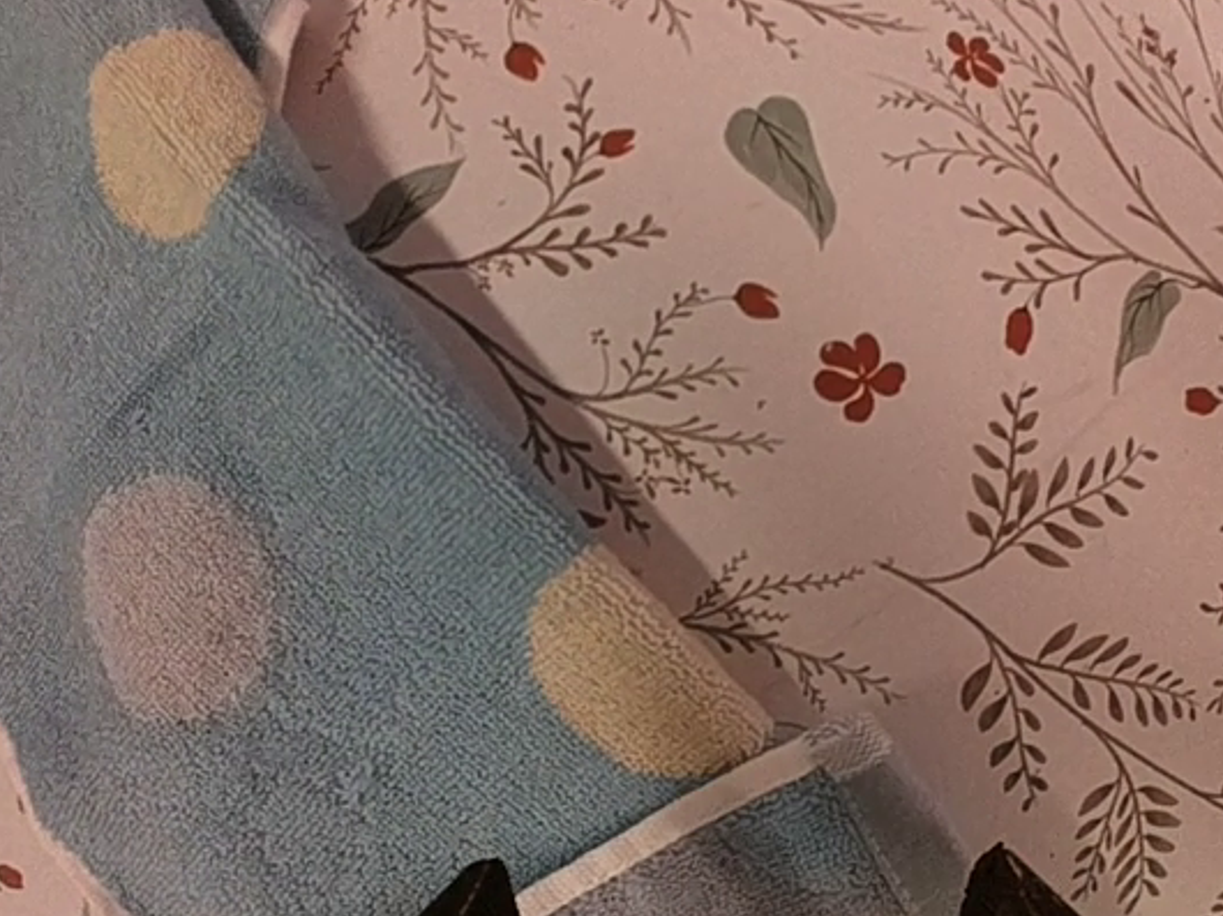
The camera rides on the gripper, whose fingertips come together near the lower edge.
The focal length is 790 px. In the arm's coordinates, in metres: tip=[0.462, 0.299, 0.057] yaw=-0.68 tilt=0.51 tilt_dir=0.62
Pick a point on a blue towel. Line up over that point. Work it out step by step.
Blue towel: at (319, 663)
Where the gripper would land: (710, 811)
Gap right in the picture ≈ -0.067 m
Gap up in the picture ≈ 0.027 m
Picture right, in the arm's axes = (cos(yaw), sin(yaw)) = (cos(-0.68), sin(-0.68)) = (0.778, -0.629)
Picture up, in the arm's axes = (-sin(yaw), cos(yaw)) = (0.629, 0.778)
Move = gap right × picture right + gap up × picture up = -0.067 × (0.778, -0.629) + 0.027 × (0.629, 0.778) = (-0.035, 0.063) m
Goal = tip + move = (0.462, 0.299) + (-0.035, 0.063) = (0.427, 0.362) m
Length of the move = √((-0.035)² + 0.063²) = 0.072 m
Lined up already (within 0.02 m)? 0.072 ≥ 0.02, so no
